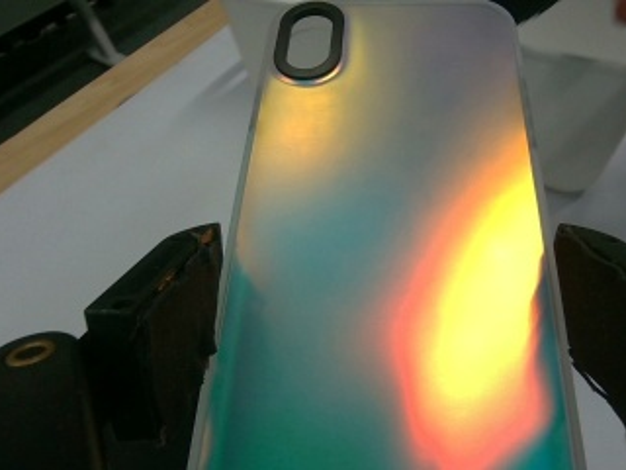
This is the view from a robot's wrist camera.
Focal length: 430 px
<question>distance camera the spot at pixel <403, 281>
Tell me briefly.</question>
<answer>Depth: 0.083 meters.</answer>
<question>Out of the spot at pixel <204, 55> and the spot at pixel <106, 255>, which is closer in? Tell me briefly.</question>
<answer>the spot at pixel <106, 255></answer>
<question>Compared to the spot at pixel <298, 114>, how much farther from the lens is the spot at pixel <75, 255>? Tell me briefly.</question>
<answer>By about 0.194 meters.</answer>
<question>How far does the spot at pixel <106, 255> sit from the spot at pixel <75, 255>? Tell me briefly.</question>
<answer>Around 0.023 meters, point to point.</answer>
